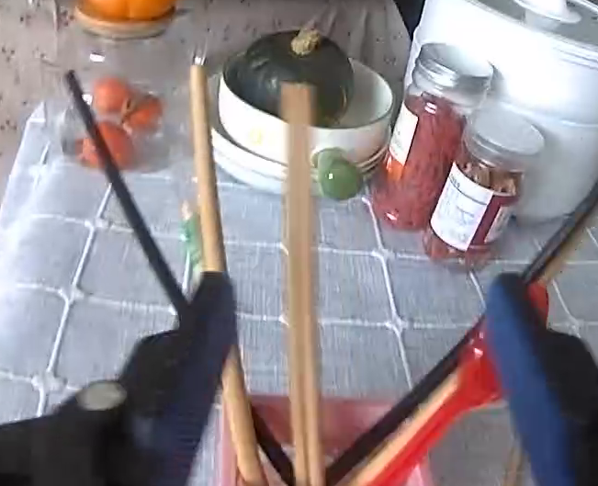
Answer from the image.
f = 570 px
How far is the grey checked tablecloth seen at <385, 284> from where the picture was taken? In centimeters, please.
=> about 41.0cm
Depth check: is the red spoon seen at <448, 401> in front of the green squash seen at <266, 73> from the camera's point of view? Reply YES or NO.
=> YES
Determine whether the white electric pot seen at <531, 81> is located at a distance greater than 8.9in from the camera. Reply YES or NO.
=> YES
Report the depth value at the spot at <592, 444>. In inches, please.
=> about 2.8in
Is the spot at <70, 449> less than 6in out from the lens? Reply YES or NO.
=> YES
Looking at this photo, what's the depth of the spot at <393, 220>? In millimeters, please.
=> about 460mm
